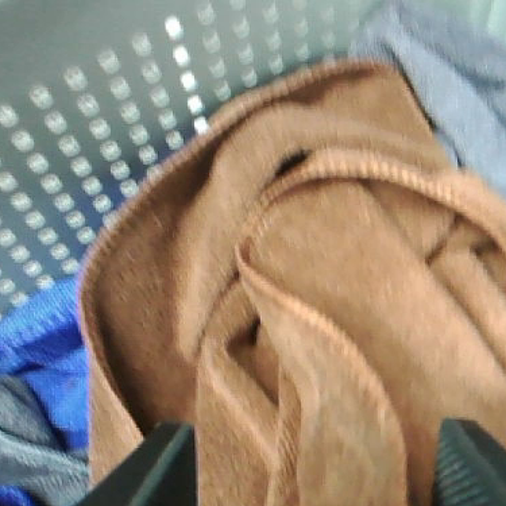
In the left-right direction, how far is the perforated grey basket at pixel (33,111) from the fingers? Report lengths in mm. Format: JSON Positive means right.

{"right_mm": -75}

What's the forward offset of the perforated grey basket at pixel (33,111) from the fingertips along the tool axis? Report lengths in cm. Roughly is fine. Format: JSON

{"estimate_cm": 9}

